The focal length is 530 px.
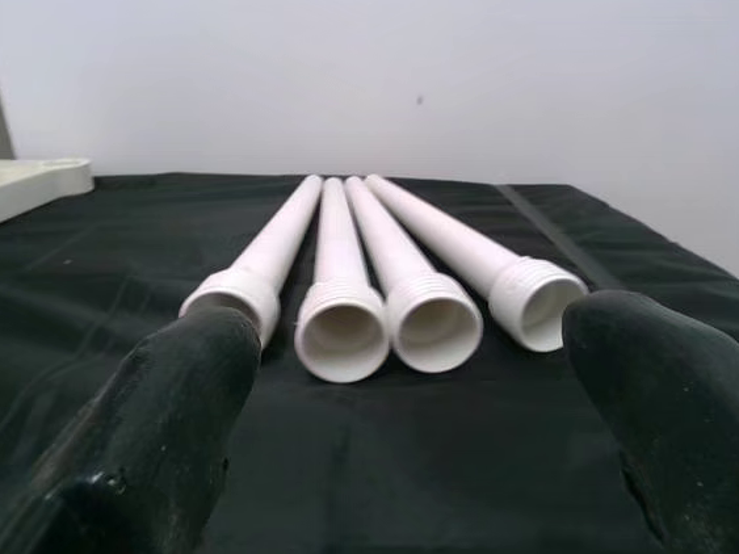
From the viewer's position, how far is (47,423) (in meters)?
0.260

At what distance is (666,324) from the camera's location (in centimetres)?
7.7

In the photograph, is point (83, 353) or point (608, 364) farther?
point (83, 353)

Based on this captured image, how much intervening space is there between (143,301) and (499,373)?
0.247 m

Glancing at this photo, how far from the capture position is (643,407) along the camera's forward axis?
0.253 feet

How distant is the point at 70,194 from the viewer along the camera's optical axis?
0.653 m

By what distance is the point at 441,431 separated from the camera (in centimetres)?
26.2

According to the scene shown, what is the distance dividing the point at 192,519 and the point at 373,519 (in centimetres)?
16.3

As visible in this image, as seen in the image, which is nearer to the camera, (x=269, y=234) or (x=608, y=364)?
(x=608, y=364)

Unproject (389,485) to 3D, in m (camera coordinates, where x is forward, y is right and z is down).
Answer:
(0.231, 0.009, 0.090)

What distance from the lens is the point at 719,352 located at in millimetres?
70

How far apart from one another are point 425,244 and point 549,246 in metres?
0.122

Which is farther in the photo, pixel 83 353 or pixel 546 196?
pixel 546 196

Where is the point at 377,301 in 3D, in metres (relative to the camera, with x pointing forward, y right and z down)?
(0.298, 0.005, 0.014)

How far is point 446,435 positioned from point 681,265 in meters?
0.326

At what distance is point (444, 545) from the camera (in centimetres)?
20.4

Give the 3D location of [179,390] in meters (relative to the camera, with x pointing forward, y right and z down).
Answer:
(0.069, -0.025, 0.015)

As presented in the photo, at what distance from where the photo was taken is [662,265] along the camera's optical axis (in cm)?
46.4

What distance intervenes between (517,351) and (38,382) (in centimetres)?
27.1

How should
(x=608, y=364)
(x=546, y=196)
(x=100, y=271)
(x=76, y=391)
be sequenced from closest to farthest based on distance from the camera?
(x=608, y=364), (x=76, y=391), (x=100, y=271), (x=546, y=196)

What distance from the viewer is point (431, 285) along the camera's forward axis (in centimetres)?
30.0

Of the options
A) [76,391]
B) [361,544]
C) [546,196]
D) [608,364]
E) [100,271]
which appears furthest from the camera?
[546,196]

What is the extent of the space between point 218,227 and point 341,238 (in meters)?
0.175
